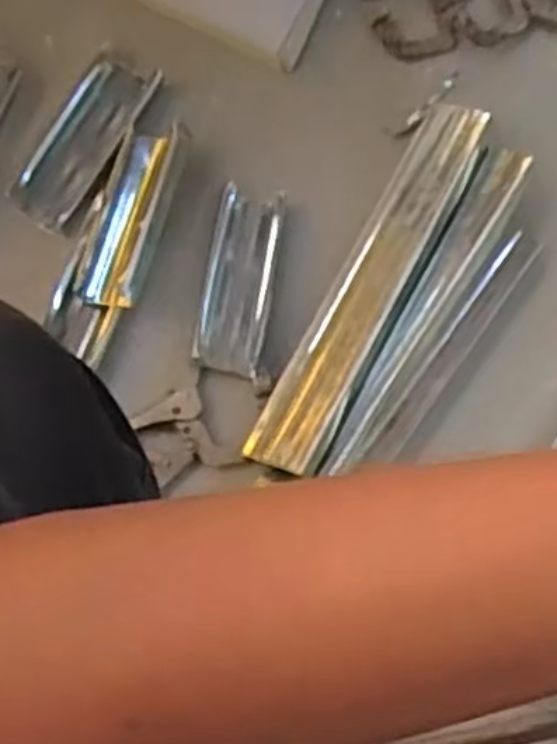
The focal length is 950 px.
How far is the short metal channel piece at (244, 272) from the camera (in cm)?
68.8
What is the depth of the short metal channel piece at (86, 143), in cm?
68.6
